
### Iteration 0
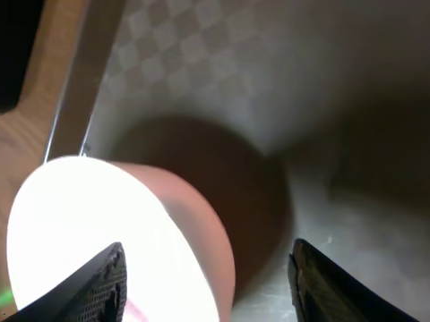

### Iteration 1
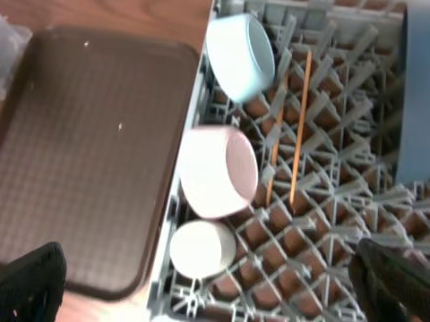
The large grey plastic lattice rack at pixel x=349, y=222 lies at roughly 40.8 cm from the camera.
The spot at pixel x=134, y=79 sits 47.8 cm from the camera.
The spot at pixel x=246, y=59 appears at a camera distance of 35.2 cm.
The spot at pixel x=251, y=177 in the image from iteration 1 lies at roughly 36.3 cm from the camera.
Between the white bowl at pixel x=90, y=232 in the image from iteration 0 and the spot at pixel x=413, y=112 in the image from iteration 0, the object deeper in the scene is the white bowl at pixel x=90, y=232 in the image from iteration 0.
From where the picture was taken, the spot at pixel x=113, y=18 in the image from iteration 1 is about 50.7 cm away.
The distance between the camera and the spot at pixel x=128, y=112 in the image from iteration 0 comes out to 15.9 cm.
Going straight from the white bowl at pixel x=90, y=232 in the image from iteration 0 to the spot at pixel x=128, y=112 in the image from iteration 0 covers 6.8 cm.
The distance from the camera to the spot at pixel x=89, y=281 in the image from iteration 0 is 6.6 cm.
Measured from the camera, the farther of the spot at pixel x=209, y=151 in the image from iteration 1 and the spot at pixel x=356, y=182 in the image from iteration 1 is the spot at pixel x=356, y=182 in the image from iteration 1.
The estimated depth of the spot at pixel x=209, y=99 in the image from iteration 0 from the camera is 13.8 cm.
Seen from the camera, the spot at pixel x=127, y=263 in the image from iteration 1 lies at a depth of 41.1 cm.
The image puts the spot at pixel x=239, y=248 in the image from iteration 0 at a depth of 14.4 cm.
